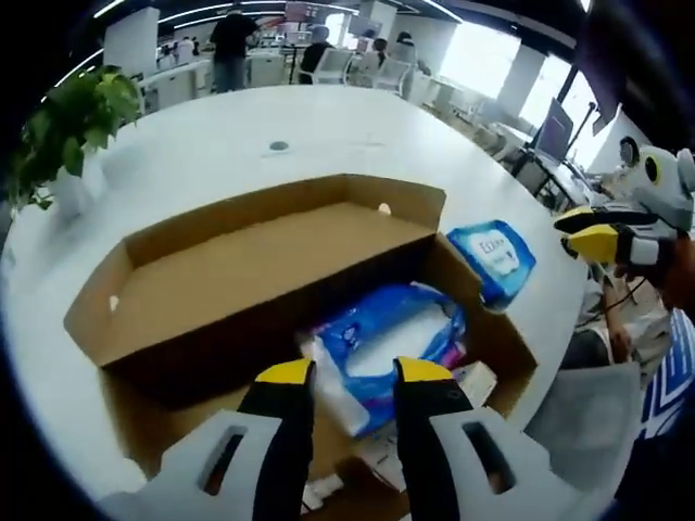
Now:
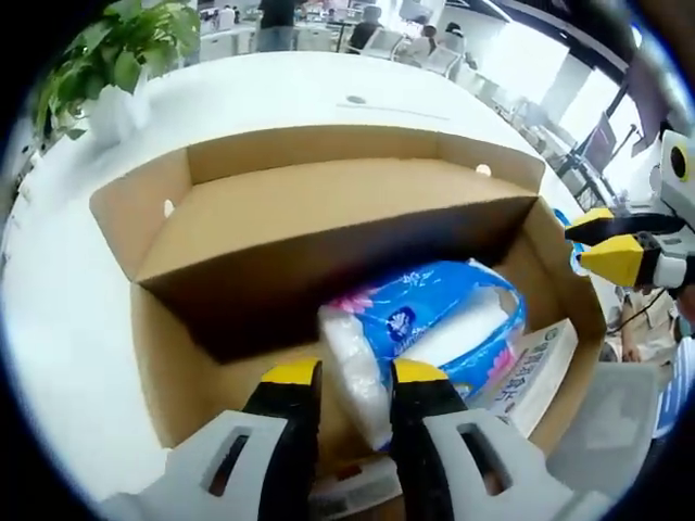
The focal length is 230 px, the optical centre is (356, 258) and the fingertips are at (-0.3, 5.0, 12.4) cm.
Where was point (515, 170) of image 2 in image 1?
[414, 207]
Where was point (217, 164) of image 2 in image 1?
[152, 250]
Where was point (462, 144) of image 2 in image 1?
[365, 185]
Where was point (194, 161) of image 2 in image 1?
[133, 250]
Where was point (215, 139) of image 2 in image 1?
[148, 227]
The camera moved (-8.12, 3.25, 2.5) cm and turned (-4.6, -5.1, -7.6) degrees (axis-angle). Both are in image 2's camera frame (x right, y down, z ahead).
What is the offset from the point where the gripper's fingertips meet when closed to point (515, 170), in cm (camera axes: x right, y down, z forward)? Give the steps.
Match in image 1: (414, 207)
Lens distortion: too large to triangulate
Depth by eye ~ 18.5 cm
Right of the camera ~ 16.7 cm
Down from the camera ~ -9.2 cm
Offset = (right, down, depth) - fingertips = (16.7, -9.2, 18.5) - (-0.3, 5.0, 12.4) = (17.0, -14.2, 6.1) cm
Between the fingers? no
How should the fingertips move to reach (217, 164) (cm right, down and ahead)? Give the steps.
Match in image 1: (152, 250)
Lens distortion: too large to triangulate
Depth by eye ~ 17.0 cm
Right of the camera ~ -12.7 cm
Down from the camera ~ -8.6 cm
Offset = (right, down, depth) - fingertips = (-12.7, -8.6, 17.0) - (-0.3, 5.0, 12.4) = (-12.4, -13.6, 4.6) cm
Between the fingers? no
